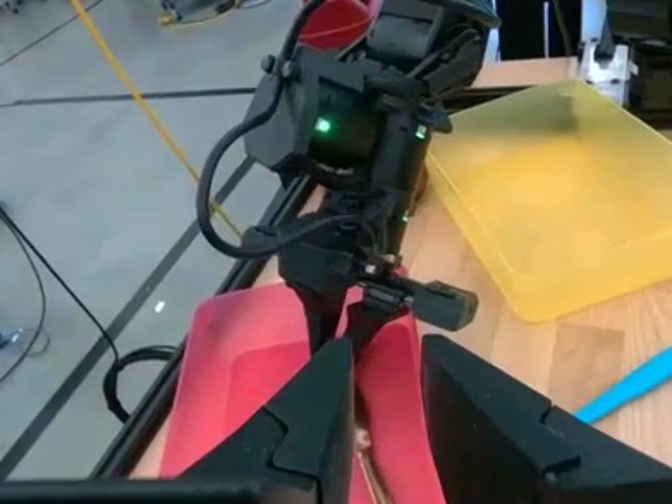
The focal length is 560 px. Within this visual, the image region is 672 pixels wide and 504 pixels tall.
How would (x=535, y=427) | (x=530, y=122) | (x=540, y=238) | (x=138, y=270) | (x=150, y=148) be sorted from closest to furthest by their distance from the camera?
(x=535, y=427)
(x=540, y=238)
(x=530, y=122)
(x=138, y=270)
(x=150, y=148)

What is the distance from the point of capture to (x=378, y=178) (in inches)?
14.49

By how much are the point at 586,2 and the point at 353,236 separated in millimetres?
734

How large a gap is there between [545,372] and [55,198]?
2.84m

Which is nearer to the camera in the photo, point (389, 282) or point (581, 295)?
point (389, 282)

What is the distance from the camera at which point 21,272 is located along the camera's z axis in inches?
92.54

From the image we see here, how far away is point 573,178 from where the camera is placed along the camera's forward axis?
577 mm

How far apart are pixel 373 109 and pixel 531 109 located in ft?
1.09

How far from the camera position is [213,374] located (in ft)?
1.57

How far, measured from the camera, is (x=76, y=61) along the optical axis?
436.1cm

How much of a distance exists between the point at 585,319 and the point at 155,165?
2.60 m

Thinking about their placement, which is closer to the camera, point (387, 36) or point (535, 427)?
point (535, 427)

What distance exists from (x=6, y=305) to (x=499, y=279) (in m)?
2.28

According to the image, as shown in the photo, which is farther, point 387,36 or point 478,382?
point 387,36

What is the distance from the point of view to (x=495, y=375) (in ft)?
0.28

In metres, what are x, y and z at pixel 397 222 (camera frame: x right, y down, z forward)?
(0.043, -0.020, 0.387)

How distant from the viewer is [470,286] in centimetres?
50.6

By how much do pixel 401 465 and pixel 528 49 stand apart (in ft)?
2.60

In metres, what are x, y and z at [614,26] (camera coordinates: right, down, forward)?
(0.281, -0.227, 0.562)

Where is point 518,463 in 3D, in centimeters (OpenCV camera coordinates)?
(2.1, 2.4, 6.3)

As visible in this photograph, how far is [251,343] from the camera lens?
51.5 cm

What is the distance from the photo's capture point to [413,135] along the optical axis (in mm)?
366

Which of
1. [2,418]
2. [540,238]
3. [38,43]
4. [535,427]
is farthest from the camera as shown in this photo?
[38,43]
